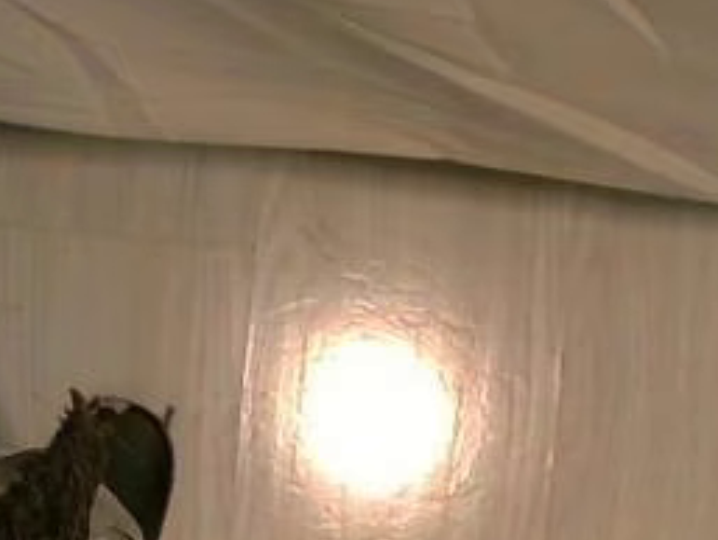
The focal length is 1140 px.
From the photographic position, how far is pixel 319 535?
2.122 feet

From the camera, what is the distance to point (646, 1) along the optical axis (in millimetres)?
299

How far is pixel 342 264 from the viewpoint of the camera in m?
0.65

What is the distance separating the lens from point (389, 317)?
656 mm

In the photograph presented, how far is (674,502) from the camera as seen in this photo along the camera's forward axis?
68.8cm

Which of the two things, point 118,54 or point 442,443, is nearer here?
point 118,54

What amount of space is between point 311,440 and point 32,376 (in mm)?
162

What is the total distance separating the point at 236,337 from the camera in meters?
0.64

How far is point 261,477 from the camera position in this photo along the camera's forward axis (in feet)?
2.10

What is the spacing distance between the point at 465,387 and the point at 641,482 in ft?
0.42

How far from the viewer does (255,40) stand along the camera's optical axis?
33.9 centimetres

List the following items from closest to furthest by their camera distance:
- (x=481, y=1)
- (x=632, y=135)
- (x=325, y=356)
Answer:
(x=481, y=1), (x=632, y=135), (x=325, y=356)

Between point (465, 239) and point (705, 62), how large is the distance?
1.096 ft

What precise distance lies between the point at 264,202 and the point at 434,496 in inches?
7.87

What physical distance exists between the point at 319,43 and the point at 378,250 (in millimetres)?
322

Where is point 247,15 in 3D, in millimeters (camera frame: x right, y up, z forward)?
(-32, 71, 323)

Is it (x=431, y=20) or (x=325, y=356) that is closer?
(x=431, y=20)

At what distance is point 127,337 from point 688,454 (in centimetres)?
35.0

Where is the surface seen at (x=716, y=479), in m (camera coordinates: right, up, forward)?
(0.224, -0.132, 0.694)

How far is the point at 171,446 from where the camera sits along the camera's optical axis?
2.070ft

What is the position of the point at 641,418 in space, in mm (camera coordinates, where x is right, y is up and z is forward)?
(173, -92, 685)

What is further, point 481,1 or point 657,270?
point 657,270

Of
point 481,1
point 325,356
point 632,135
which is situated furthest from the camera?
point 325,356
